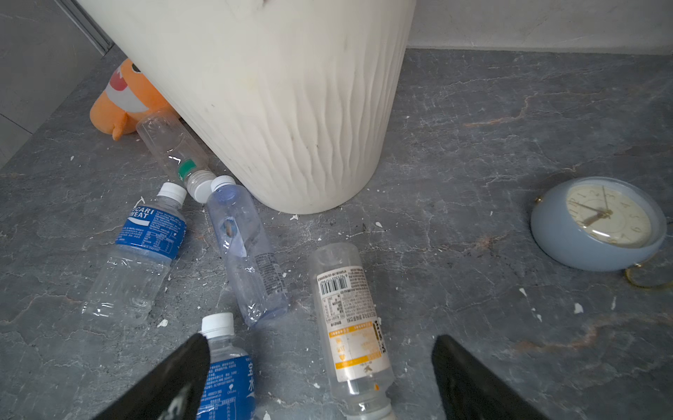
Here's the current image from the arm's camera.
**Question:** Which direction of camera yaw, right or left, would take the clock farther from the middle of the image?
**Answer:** left

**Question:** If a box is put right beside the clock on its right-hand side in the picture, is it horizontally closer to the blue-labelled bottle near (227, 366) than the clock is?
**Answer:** no

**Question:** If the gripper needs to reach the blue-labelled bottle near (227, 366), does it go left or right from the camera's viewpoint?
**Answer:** left

